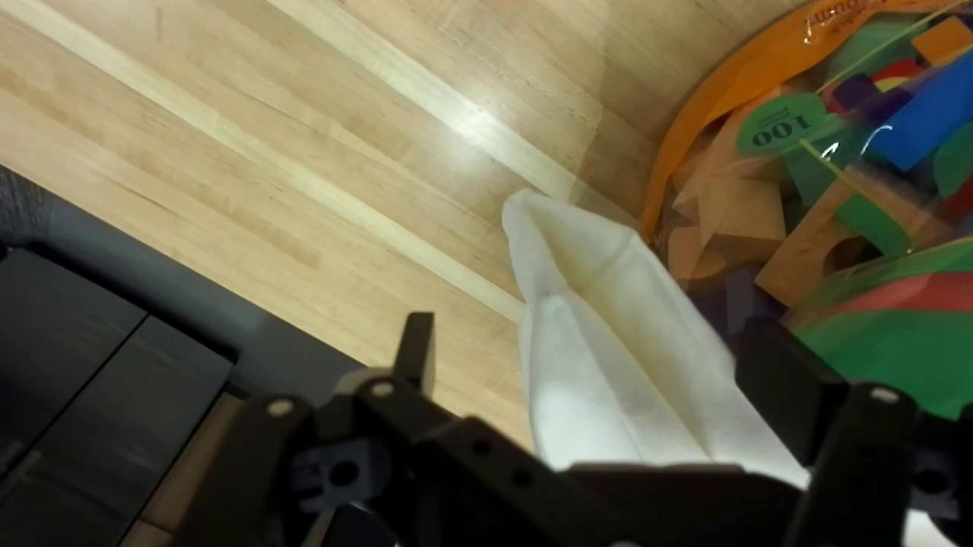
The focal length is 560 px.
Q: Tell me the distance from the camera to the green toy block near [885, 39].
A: 25.9 centimeters
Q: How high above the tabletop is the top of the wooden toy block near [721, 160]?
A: 8.6 centimeters
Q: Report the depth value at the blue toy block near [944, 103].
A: 21.1 centimeters
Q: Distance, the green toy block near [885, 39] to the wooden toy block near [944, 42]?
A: 2.7 centimeters
